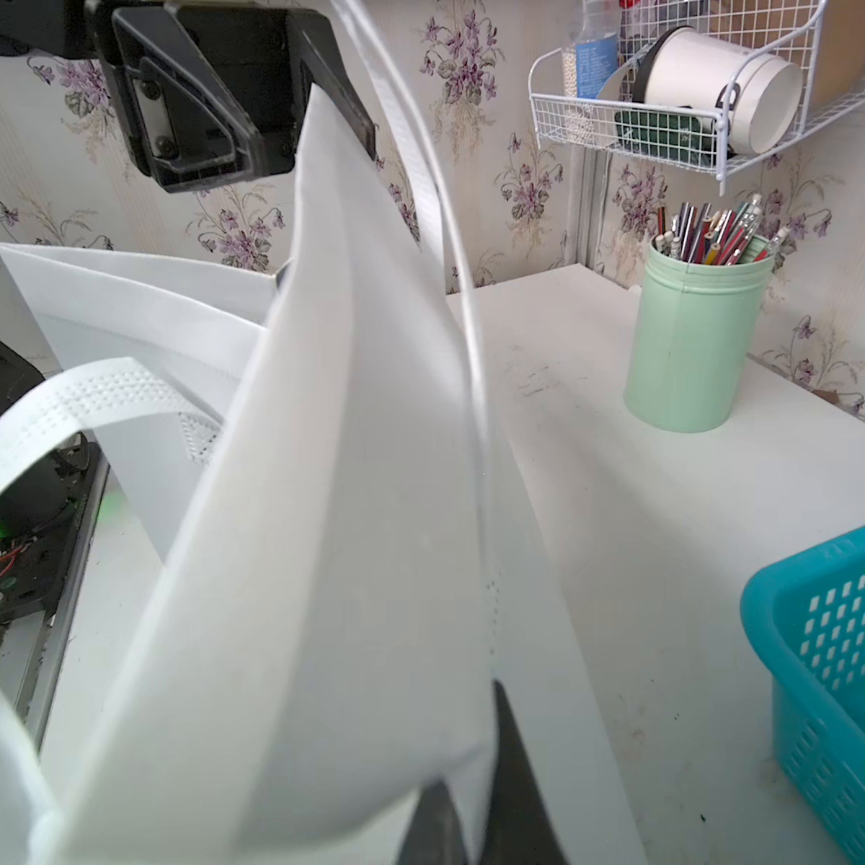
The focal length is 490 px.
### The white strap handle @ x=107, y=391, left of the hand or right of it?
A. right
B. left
B. left

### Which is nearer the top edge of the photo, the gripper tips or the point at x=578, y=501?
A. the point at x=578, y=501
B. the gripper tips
A. the point at x=578, y=501

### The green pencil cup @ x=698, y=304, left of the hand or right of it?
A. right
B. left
A. right

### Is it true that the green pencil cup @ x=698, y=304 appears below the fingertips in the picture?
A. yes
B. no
B. no

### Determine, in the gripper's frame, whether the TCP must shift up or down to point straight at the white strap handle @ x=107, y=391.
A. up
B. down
A. up

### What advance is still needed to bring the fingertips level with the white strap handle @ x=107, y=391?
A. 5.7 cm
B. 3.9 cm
A. 5.7 cm

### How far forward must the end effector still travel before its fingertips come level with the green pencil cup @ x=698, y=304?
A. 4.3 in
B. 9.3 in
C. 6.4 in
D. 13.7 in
D. 13.7 in

